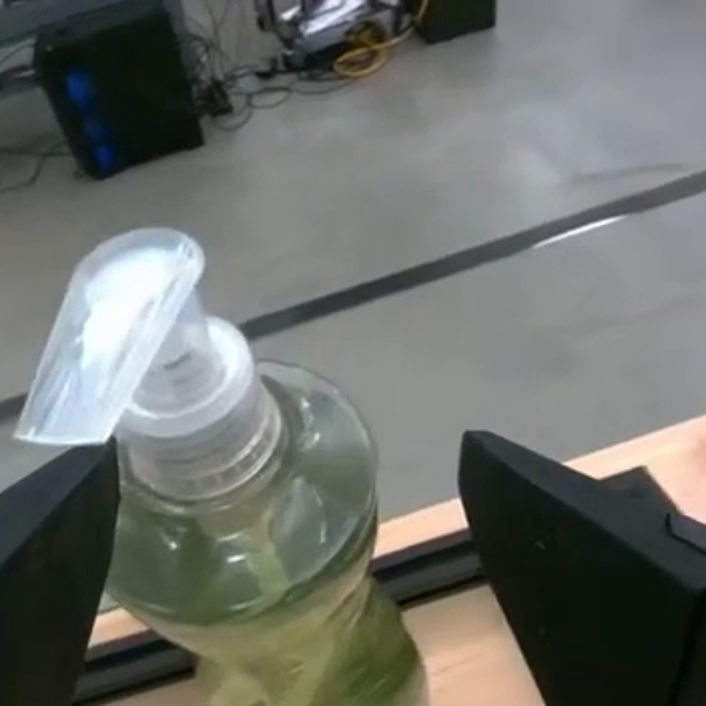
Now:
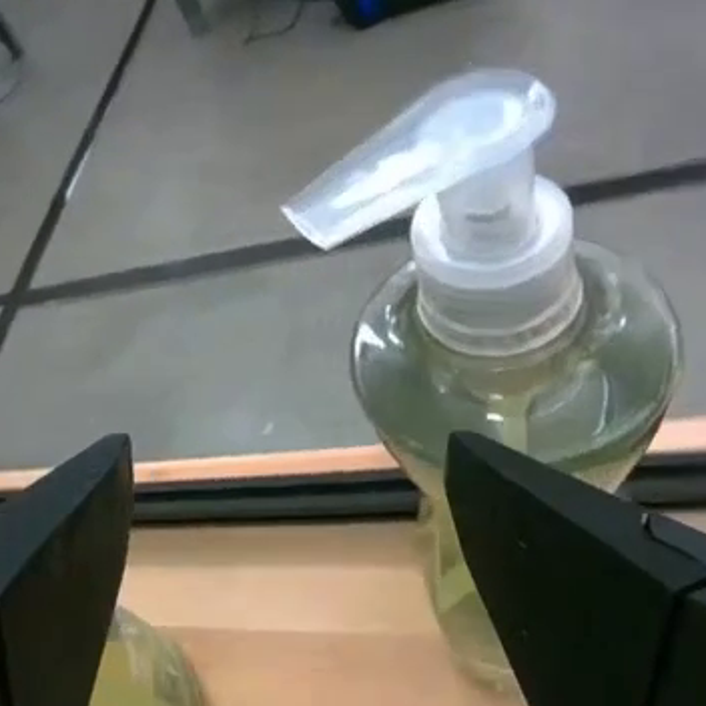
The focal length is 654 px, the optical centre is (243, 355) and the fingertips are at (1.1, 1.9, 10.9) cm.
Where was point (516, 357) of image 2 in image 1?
[235, 492]
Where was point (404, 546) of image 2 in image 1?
out of view
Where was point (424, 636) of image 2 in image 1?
out of view
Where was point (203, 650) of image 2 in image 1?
out of view
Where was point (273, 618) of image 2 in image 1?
out of view
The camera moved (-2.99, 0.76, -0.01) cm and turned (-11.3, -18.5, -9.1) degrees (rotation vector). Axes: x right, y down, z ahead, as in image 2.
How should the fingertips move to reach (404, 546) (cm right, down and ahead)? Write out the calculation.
In image 1: out of view, so can't triangulate
Estimated depth ≈ 30.5 cm
Right of the camera = (x - centre x) * depth / focal length = (404 - 243) * 30.5 / 654 = 7.5 cm
Down from the camera = (y - centre y) * depth / focal length = (546 - 355) * 30.5 / 654 = 8.9 cm
Offset = (right, down, depth) - fingertips = (7.5, 8.9, 30.5) - (1.1, 1.9, 10.9) = (6.4, 7.0, 19.6) cm
Would the fingertips close on that exact spot? no
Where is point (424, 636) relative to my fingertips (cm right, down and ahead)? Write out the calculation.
In image 1: out of view, so can't triangulate
Estimated depth ≈ 27.9 cm
Right of the camera = (x - centre x) * depth / focal length = (424 - 243) * 27.9 / 654 = 7.7 cm
Down from the camera = (y - centre y) * depth / focal length = (636 - 355) * 27.9 / 654 = 12.0 cm
Offset = (right, down, depth) - fingertips = (7.7, 12.0, 27.9) - (1.1, 1.9, 10.9) = (6.6, 10.1, 17.0) cm
Would the fingertips close on that exact spot? no
